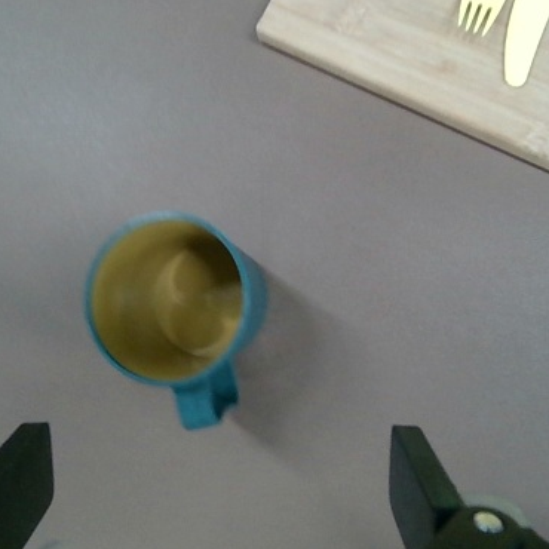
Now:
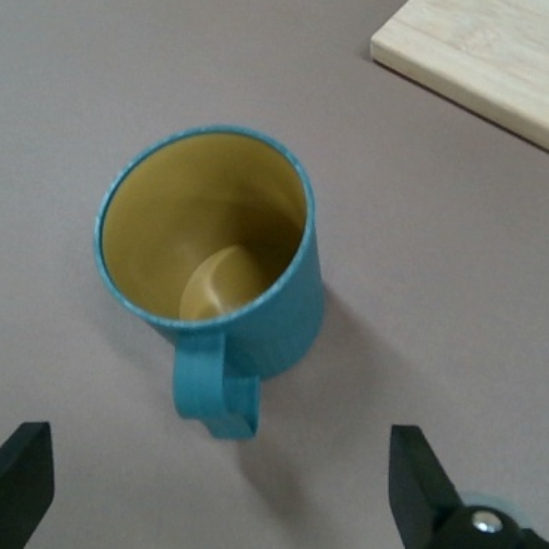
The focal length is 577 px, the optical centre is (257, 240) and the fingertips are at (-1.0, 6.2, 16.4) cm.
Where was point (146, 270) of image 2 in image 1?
[125, 316]
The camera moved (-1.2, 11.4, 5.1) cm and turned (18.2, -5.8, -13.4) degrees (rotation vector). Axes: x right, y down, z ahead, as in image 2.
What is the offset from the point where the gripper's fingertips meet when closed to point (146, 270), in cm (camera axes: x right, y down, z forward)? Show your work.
In image 1: (125, 316)
Lens distortion: small
With the camera's turn undone = (125, 316) rotated by (-18.2, 5.8, 13.4) degrees = (139, 483)
Shift in y = 483 - 270 = 213 px
Pixels from centre = 483 - 240 = 243 px
Depth = (focal length × move down - pixels from centre × move ahead) / shift = (577 × 11.4 - 243 × 5.1) / 213 = (6577.8 - 1239.3) / 213 = 5338.5 / 213 = 25.1 cm
Right of the camera = (x - centre x) × depth / focal length = (146 - 257) × 25.1 / 577 = -4.8 cm
Down from the camera = (y - centre y) × depth / focal length = (270 - 240) × 25.1 / 577 = 1.3 cm
From the fingertips = (right, down, depth) - fingertips = (-4.8, 1.3, 25.1) - (-1.0, 6.2, 16.4) = (-3.8, -4.9, 8.7) cm
Between the fingers? no
